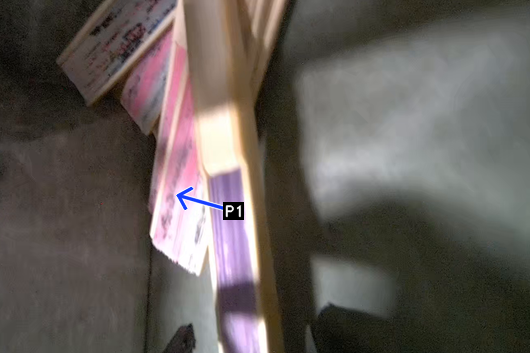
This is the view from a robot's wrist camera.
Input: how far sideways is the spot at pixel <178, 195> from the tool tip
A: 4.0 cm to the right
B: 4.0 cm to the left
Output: B
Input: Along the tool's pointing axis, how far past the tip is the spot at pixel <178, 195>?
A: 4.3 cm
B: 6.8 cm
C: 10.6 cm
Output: B
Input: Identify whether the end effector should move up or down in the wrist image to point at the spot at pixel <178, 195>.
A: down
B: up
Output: B
